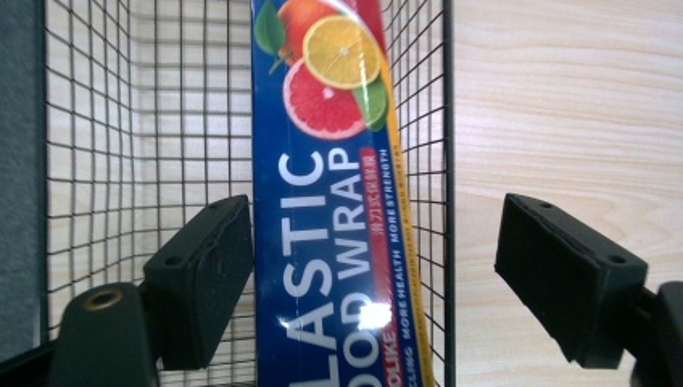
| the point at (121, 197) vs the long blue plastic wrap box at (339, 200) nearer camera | long blue plastic wrap box at (339, 200) |
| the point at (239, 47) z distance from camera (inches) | 8 |
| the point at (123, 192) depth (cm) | 19 |
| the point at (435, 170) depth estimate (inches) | 9 |
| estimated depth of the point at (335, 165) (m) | 0.11 |
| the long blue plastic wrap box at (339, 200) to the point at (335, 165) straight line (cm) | 1 |
